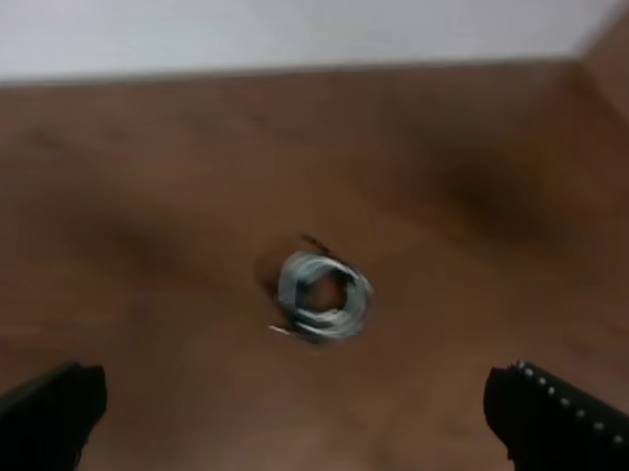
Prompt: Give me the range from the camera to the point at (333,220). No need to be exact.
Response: Approx. 23 inches.

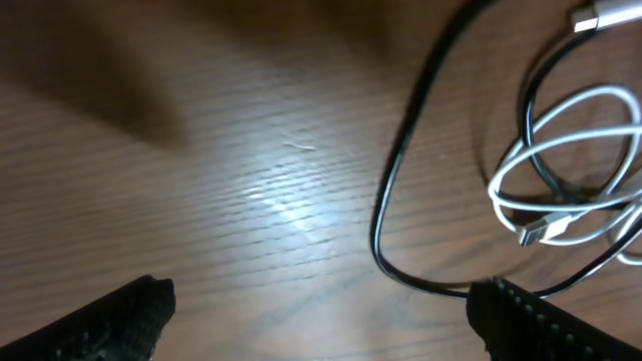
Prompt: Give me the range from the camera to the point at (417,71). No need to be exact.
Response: Approx. 5 inches.

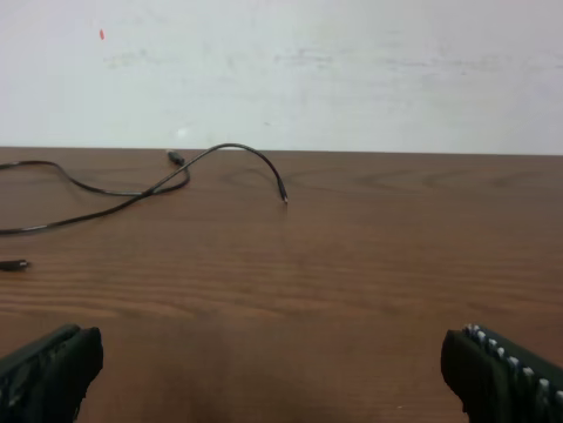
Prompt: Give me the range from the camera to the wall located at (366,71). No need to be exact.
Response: Approx. 22 inches.

